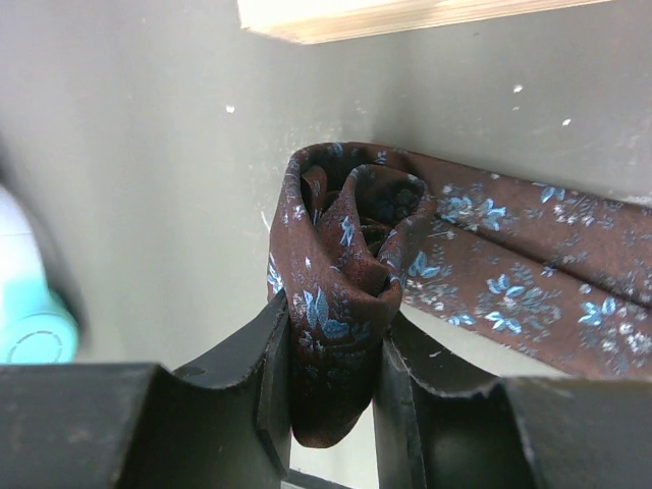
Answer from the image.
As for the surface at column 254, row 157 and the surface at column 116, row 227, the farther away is the surface at column 116, row 227.
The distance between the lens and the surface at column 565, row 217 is fifteen centimetres.
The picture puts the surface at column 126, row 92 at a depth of twenty-two centimetres.
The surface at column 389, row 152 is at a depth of sixteen centimetres.
